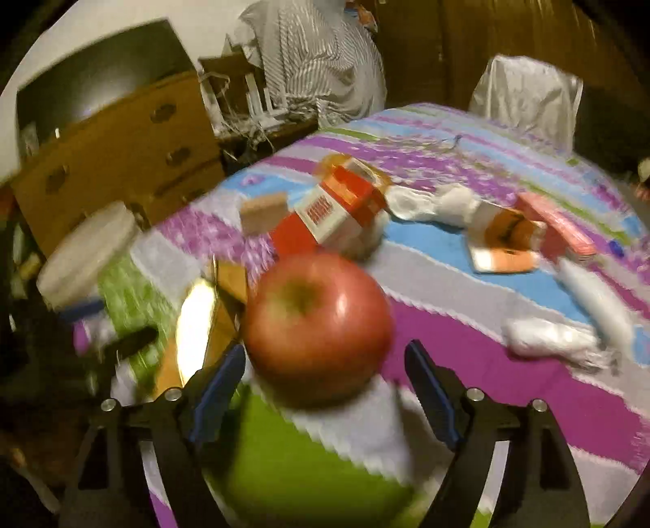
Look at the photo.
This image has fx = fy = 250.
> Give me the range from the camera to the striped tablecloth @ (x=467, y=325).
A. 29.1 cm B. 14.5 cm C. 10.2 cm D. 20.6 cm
B
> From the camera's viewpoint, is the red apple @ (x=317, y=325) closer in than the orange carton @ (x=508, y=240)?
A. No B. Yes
B
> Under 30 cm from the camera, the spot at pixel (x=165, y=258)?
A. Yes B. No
A
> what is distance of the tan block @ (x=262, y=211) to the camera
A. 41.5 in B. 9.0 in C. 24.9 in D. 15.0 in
B
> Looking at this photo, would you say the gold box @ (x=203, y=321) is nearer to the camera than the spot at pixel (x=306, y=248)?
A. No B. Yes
B
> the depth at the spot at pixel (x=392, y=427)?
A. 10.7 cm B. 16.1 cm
A
